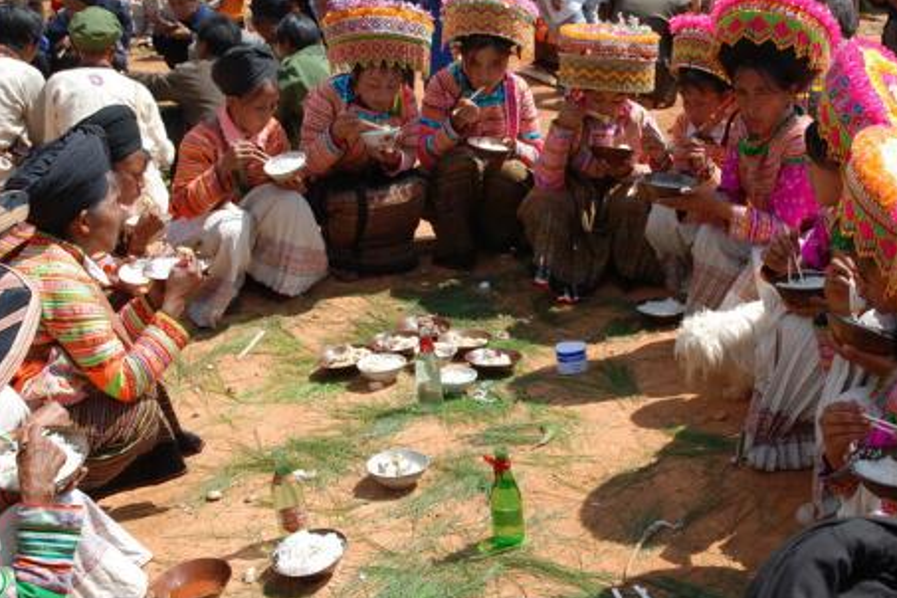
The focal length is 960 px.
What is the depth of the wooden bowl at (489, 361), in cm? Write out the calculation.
Opposite edges: (464, 356), (517, 363)
Physical size ≈ 32.8 cm
Size in pixels = √((517 - 464)² + (363 - 356)²) = 53 px
Distance from the camera = focal length × physical size / size in pixels = 960 × 32.8 / 53 = 594.1 cm
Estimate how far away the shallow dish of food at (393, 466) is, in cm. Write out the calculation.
Opposite edges: (365, 467), (428, 467)
Physical size ≈ 31.4 cm
Size in pixels = 428 - 365 = 63 px
Distance from the camera = focal length × physical size / size in pixels = 960 × 31.4 / 63 = 478.5 cm
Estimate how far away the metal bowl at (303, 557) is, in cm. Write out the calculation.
Opposite edges: (270, 556), (345, 551)
Physical size ≈ 31.8 cm
Size in pixels = √((345 - 270)² + (556 - 551)²) = 75 px
Distance from the camera = focal length × physical size / size in pixels = 960 × 31.8 / 75 = 407.0 cm
